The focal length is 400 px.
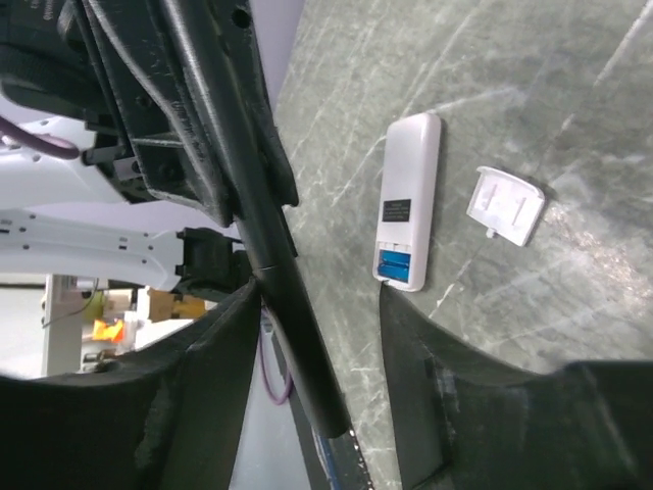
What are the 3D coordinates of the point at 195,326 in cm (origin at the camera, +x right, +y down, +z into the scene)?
(-3.5, 2.1, 10.1)

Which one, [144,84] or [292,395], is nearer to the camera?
[144,84]

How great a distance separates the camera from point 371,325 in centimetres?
36.4

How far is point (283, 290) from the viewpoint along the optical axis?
0.409 feet

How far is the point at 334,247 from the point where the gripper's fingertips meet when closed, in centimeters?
29.3

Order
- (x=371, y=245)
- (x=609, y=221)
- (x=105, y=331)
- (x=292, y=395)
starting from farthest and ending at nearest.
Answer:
(x=105, y=331)
(x=292, y=395)
(x=371, y=245)
(x=609, y=221)

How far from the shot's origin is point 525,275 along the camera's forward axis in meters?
0.226

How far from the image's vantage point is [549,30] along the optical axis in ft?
0.734

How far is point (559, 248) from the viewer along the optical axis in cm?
21.0

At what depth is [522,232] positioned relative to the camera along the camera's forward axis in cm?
22.8

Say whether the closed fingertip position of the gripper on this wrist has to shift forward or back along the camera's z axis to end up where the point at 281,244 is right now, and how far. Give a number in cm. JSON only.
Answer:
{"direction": "back", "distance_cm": 2.5}

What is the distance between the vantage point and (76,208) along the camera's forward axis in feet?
2.233

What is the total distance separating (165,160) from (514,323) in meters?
0.204

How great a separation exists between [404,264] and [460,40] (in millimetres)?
168

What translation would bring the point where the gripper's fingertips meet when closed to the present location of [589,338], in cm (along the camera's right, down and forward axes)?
(12.9, 2.8, 4.3)

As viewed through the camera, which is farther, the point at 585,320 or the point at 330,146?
the point at 330,146

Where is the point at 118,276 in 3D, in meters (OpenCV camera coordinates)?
(-0.244, 0.038, 0.453)

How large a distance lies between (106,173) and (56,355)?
0.804 metres

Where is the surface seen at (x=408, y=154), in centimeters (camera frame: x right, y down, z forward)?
(5.6, -6.7, 30.4)

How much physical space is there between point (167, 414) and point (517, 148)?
9.28 inches

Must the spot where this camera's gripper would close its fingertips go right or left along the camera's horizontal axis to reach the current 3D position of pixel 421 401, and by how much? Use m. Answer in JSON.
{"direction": "right", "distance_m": 0.022}

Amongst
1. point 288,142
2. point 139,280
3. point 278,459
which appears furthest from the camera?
point 288,142

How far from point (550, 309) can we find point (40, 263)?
0.460 meters

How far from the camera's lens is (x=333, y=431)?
132 millimetres

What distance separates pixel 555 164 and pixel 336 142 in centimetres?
28.0

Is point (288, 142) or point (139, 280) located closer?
point (139, 280)

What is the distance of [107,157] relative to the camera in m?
0.280
